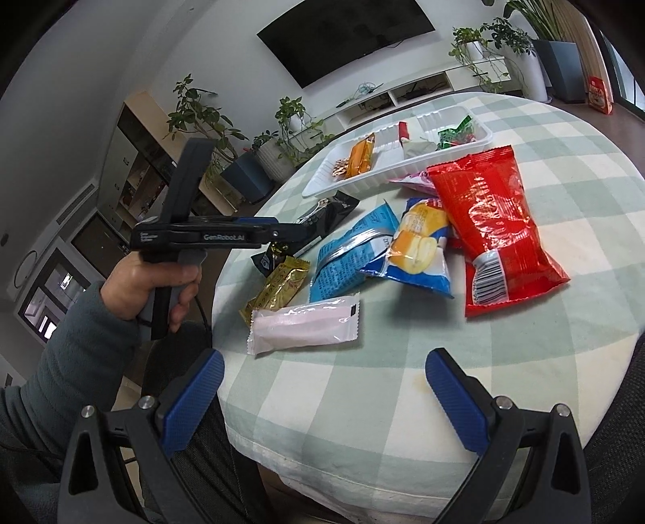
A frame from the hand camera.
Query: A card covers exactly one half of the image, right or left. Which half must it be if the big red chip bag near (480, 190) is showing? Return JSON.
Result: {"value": "left"}
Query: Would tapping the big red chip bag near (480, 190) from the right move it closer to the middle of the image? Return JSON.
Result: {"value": "yes"}
